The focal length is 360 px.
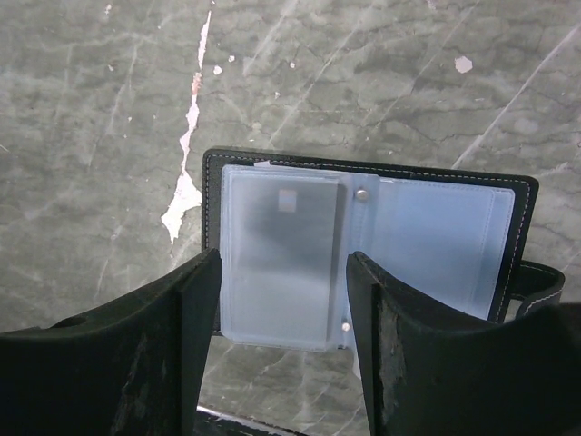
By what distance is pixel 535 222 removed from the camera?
0.170 m

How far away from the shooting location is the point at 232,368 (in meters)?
0.213

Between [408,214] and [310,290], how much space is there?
0.061 metres

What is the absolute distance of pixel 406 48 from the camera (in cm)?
15.7

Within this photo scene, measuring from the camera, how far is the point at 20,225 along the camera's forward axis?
0.205 metres

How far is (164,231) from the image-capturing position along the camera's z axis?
0.194m

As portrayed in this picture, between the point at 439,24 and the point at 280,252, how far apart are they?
126 mm

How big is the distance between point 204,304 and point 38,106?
14.7cm

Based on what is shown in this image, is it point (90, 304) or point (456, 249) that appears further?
point (90, 304)

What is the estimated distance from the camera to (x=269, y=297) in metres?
0.186

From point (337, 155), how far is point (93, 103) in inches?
4.98

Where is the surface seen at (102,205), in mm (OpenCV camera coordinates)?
(-107, -5, 195)

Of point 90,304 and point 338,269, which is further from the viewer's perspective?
point 90,304

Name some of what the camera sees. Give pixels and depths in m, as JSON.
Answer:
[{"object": "card holder", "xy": [368, 173], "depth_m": 0.170}, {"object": "grey card", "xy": [282, 236], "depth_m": 0.176}]

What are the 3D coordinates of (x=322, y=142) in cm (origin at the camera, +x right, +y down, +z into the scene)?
(1.2, -3.5, 17.2)

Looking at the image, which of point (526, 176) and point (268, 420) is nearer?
point (526, 176)

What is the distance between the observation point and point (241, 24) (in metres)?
0.162

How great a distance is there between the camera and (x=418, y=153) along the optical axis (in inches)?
6.61
